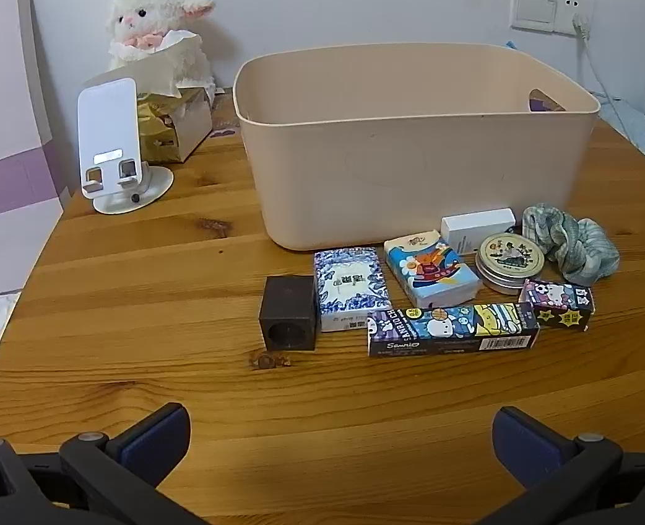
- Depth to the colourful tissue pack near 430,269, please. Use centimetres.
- 31.8 cm
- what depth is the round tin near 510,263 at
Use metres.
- 0.321 m
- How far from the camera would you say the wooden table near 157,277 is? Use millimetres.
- 368 mm
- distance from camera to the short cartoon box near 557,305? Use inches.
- 11.1 in
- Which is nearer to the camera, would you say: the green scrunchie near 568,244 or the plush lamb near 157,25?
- The green scrunchie
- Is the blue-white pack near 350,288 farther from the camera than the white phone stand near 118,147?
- No
